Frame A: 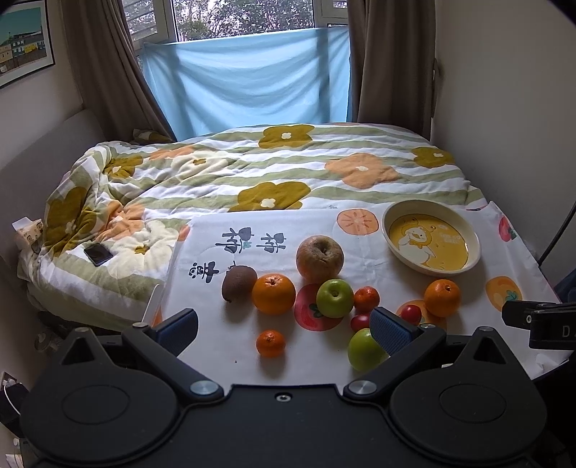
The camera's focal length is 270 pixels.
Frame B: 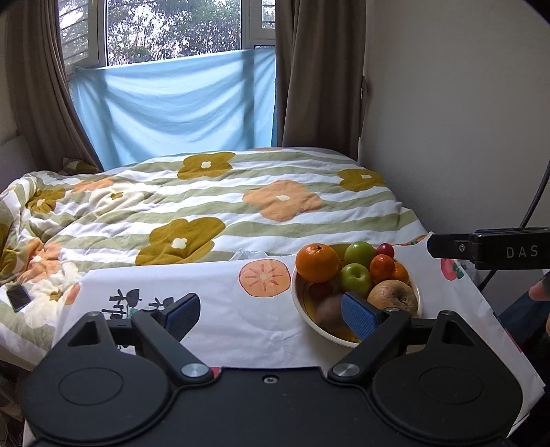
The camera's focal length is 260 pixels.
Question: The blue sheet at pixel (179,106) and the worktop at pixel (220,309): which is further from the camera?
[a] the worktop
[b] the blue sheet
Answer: [b]

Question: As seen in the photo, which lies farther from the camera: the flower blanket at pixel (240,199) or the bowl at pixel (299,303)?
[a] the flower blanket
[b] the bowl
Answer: [a]

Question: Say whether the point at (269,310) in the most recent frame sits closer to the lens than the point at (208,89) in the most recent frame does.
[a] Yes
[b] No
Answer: [a]

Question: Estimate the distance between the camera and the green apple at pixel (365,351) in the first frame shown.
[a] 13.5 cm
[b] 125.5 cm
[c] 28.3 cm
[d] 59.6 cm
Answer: [c]

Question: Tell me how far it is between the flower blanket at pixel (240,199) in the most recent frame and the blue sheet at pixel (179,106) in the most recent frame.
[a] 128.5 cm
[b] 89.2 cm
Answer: [b]

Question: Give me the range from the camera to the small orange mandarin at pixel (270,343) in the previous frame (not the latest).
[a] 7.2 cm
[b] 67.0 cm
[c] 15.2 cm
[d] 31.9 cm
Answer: [d]

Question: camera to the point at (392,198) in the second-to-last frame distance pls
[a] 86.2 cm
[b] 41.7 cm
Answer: [a]

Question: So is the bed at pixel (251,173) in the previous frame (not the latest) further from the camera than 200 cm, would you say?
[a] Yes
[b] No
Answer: [b]

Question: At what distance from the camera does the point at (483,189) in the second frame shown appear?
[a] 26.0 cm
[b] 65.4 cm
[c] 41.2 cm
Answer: [b]

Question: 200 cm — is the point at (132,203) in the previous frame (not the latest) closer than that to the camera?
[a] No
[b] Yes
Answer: [b]

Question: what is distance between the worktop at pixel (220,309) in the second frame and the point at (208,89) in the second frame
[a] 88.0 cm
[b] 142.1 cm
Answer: [b]

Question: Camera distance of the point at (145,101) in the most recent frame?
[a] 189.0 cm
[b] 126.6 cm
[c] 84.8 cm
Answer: [b]

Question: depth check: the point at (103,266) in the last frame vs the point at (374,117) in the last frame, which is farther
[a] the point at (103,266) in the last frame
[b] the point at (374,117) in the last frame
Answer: [b]

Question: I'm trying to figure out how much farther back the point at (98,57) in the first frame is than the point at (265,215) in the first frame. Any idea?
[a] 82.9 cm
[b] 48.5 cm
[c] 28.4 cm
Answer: [b]

